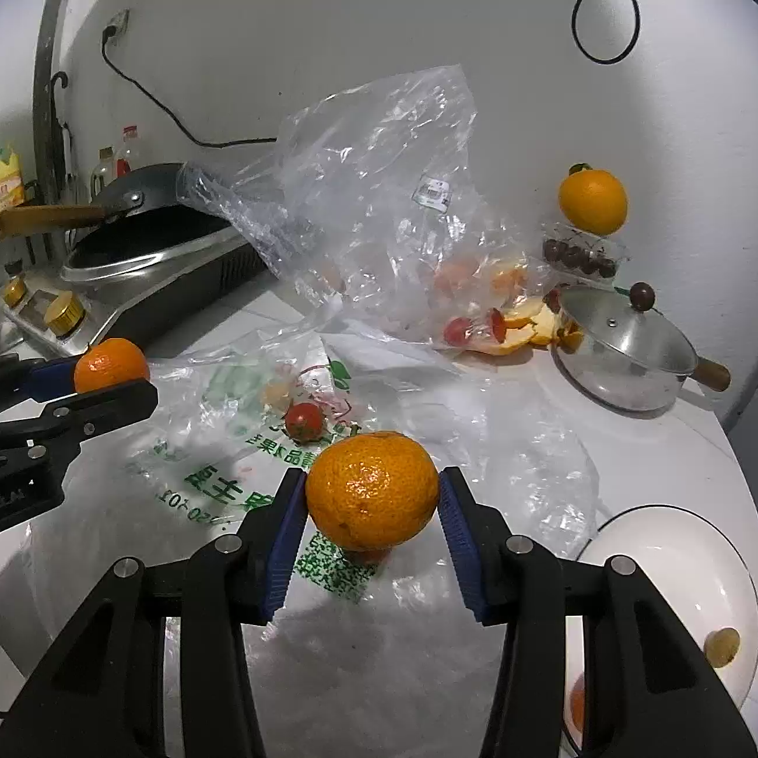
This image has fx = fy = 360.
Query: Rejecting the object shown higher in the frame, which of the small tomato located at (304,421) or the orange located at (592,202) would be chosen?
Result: The small tomato
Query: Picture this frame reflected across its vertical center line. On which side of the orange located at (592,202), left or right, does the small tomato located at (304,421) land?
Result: Right
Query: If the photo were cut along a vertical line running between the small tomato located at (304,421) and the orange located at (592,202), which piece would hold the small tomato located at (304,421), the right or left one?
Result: Left
